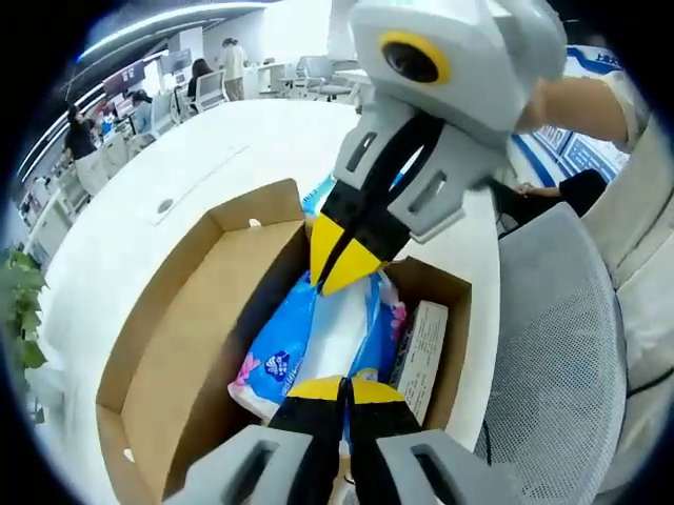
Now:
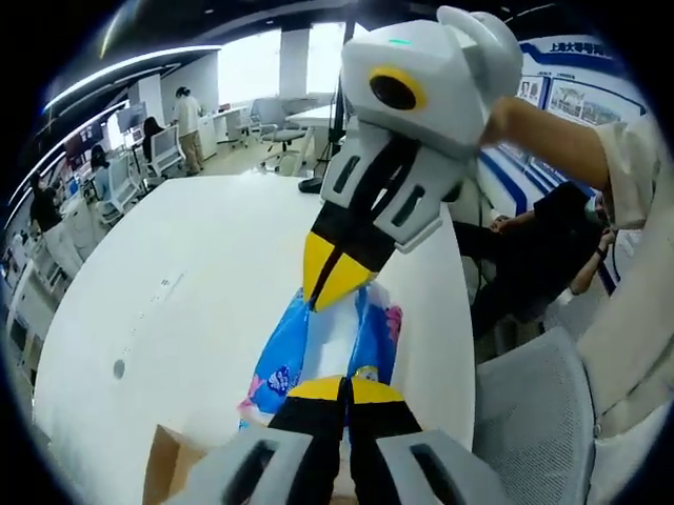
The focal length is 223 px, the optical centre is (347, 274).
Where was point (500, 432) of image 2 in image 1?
[525, 290]
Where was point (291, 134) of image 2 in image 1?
[336, 89]
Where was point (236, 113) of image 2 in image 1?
[280, 66]
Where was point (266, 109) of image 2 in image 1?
[314, 65]
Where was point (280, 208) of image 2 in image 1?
[339, 118]
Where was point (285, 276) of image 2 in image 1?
hidden
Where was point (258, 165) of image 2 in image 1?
hidden
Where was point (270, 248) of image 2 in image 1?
[332, 135]
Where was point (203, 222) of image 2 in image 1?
[269, 121]
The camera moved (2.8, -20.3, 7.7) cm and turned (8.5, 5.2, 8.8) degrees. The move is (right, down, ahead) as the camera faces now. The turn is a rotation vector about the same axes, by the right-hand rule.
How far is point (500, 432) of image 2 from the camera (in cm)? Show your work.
In image 1: (525, 290)
Lens distortion: too large to triangulate
Estimated depth ≈ 19.7 cm
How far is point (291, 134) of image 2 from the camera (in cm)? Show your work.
In image 1: (336, 89)
Lens distortion: too large to triangulate
Estimated depth ≈ 218.8 cm
